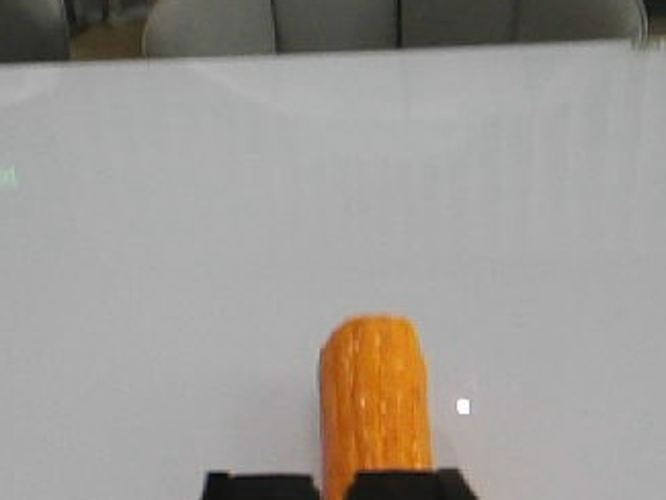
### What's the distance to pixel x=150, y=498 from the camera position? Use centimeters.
38 centimeters

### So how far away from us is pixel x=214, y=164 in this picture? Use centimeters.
68 centimeters

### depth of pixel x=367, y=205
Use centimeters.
61 centimeters

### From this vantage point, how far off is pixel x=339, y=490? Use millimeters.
330 millimeters

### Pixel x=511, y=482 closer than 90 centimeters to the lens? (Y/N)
Y

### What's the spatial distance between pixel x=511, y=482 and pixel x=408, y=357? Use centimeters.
6 centimeters

